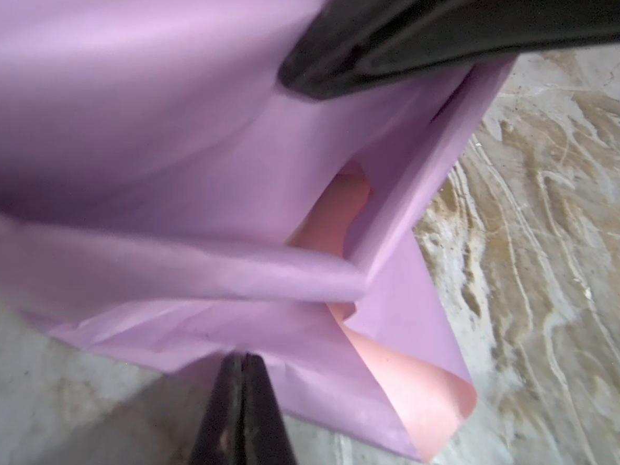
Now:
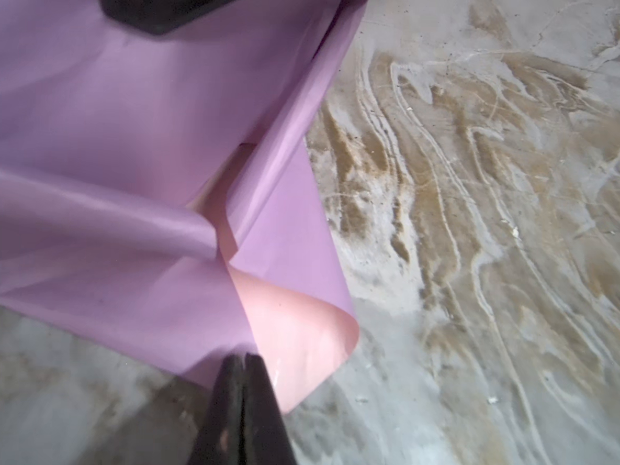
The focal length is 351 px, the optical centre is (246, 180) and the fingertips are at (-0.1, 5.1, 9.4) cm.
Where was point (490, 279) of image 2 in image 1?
[563, 343]
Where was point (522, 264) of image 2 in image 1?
[596, 329]
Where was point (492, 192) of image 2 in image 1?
[563, 247]
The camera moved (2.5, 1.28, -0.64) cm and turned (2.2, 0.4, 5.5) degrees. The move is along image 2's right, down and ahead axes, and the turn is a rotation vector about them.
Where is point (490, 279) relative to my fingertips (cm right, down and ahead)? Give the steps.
In image 1: (563, 343)
Lens distortion: small
With the camera's turn undone = (563, 343) rotated by (-2.2, -0.4, -5.5) degrees = (579, 327)
Disparity in x = 579 − 490 = 89 px
Pixels from centre = 579 − 246 = 333 px
Depth = (focal length × move right − pixels from centre × move ahead) ÷ disparity = (351 × 2.5 − 333 × (-0.64)) ÷ 89 = (877.5 − (-213.12)) ÷ 89 = 1090.62 ÷ 89 = 12.3 cm
Right of the camera ≈ 8.6 cm
Down from the camera ≈ 3.2 cm
Offset = (right, down, depth) − fingertips = (8.6, 3.2, 12.3) − (-0.1, 5.1, 9.4) = (8.7, -1.9, 2.9) cm
Would the fingertips close on that exact spot? no
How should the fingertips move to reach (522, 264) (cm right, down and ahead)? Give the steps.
In image 1: (596, 329)
Lens distortion: small
With the camera's turn undone = (596, 329) rotated by (-2.2, -0.4, -5.5) degrees = (610, 309)
Disparity in x = 610 − 522 = 88 px
Pixels from centre = 610 − 246 = 364 px
Depth = (focal length × move right − pixels from centre × move ahead) ÷ disparity = (351 × 2.5 − 364 × (-0.64)) ÷ 88 = (877.5 − (-232.96)) ÷ 88 = 1110.46 ÷ 88 = 12.6 cm
Right of the camera ≈ 10.0 cm
Down from the camera ≈ 2.8 cm
Offset = (right, down, depth) − fingertips = (10.0, 2.8, 12.6) − (-0.1, 5.1, 9.4) = (10.1, -2.3, 3.2) cm
Would the fingertips close on that exact spot? no
